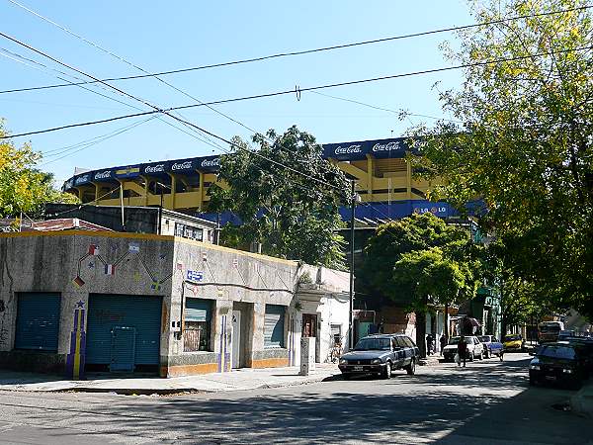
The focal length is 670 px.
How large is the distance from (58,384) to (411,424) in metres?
11.3

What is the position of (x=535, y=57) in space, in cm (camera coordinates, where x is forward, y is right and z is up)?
(1841, 658, 454)

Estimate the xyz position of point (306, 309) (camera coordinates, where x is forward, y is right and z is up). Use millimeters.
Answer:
(31688, 493, -4105)

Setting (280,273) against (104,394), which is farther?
(280,273)

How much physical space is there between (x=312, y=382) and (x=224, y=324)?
13.9ft

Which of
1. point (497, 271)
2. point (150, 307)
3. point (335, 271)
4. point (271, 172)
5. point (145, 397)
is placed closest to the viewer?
point (145, 397)

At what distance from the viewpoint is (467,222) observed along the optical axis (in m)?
21.4

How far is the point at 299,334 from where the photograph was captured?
3131 cm

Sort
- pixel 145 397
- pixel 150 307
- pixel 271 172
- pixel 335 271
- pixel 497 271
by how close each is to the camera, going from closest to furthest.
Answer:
pixel 145 397, pixel 150 307, pixel 497 271, pixel 335 271, pixel 271 172

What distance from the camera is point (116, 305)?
72.9ft

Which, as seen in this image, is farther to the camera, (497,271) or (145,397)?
(497,271)

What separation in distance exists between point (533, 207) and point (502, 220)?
6.64 ft

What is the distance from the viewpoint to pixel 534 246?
1894cm

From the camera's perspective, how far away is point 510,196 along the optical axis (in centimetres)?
1753

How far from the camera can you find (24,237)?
2267 centimetres

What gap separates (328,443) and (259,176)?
3259cm

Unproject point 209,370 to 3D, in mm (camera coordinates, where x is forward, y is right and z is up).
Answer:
(24422, -3200, -5405)

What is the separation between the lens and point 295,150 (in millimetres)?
44125

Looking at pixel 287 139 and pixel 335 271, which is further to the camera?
pixel 287 139

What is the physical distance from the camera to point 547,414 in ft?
53.0

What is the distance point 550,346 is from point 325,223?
1969cm

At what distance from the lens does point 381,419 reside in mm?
13492

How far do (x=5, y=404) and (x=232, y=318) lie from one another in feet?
43.0
